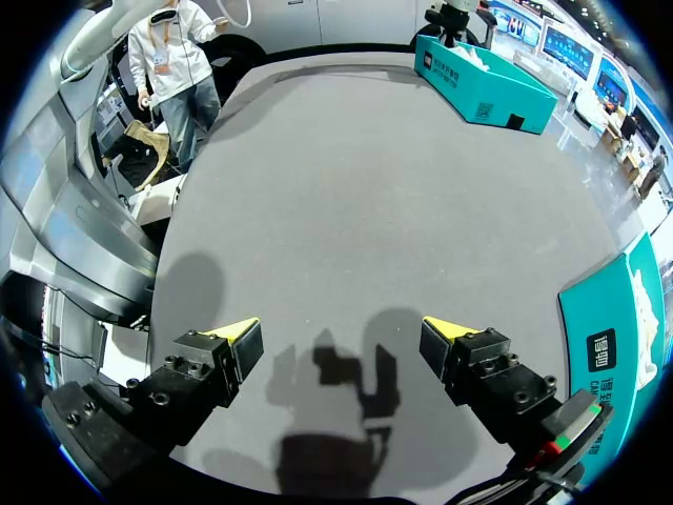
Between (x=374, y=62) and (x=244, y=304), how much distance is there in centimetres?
83.7

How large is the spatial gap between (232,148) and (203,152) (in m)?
0.090

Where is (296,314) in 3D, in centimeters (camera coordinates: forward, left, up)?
(23.6, 5.0, -8.0)

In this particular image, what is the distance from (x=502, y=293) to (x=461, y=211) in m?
0.127

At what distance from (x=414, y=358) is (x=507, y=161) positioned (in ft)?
1.317

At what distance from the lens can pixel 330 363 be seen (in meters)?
0.208

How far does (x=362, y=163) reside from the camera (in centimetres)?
33.7

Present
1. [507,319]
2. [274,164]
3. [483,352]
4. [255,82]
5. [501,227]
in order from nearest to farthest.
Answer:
[483,352]
[507,319]
[501,227]
[274,164]
[255,82]

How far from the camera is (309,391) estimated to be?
19.4 centimetres

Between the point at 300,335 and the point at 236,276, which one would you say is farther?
the point at 236,276

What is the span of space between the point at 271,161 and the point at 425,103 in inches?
15.01

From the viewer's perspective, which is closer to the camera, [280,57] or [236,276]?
[236,276]

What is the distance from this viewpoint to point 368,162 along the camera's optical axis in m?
0.337

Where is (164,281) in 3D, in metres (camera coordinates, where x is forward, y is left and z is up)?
(0.263, 0.274, -0.061)

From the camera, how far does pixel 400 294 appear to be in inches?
9.39

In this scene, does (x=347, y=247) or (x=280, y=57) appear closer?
(x=347, y=247)

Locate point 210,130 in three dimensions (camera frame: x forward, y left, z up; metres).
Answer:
(0.446, 0.332, 0.282)

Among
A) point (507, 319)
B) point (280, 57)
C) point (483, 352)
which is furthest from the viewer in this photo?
point (280, 57)

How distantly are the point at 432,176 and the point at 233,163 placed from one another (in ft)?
1.150

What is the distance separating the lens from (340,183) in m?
0.320

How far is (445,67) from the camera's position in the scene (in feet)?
1.280

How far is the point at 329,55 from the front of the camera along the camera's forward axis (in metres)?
0.687

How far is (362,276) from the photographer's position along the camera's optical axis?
0.252 meters
